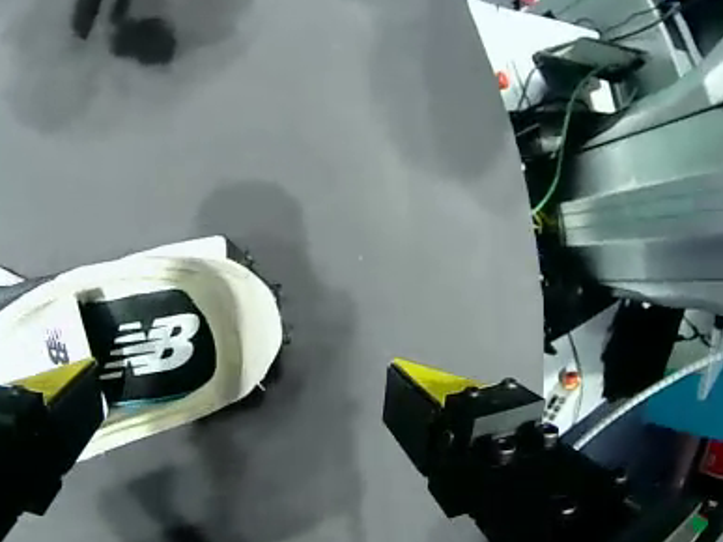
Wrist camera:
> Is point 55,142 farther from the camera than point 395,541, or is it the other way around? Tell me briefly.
It would be point 395,541.
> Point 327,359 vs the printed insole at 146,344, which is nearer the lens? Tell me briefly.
The printed insole at 146,344 is in front.
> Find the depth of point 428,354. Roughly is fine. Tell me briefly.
Estimated at 29 cm.
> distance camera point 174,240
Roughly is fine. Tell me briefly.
About 22 cm from the camera.
